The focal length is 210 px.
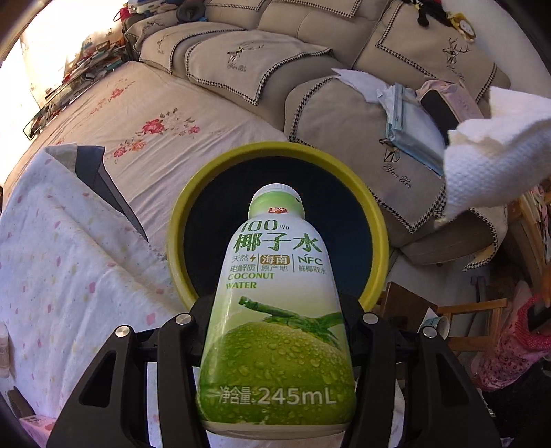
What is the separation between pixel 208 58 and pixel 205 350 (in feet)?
3.773

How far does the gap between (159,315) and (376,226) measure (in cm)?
22.9

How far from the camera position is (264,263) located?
8.5 cm

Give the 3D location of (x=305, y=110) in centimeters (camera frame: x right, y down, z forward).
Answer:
(11.0, -41.3, 66.1)

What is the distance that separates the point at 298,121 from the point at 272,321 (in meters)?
0.770

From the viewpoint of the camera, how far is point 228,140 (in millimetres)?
839

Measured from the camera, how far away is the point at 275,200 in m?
0.120

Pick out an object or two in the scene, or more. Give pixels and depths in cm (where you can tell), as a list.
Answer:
- sofa [344,138]: 64.2 cm
- yellow-rimmed bin [377,221]: 22.2 cm
- coconut water bottle [276,293]

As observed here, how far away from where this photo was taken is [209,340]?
6.6 centimetres

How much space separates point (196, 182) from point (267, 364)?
19.9 centimetres

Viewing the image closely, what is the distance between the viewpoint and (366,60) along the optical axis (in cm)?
77.3

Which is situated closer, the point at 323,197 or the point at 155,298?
the point at 155,298

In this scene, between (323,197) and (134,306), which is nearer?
(134,306)

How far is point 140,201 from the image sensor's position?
700 millimetres

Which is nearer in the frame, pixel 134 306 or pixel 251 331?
pixel 251 331

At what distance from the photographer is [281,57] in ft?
2.219

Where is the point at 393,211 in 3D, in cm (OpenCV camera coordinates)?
(41.9, -5.7, 65.9)

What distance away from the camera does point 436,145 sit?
1.675 feet
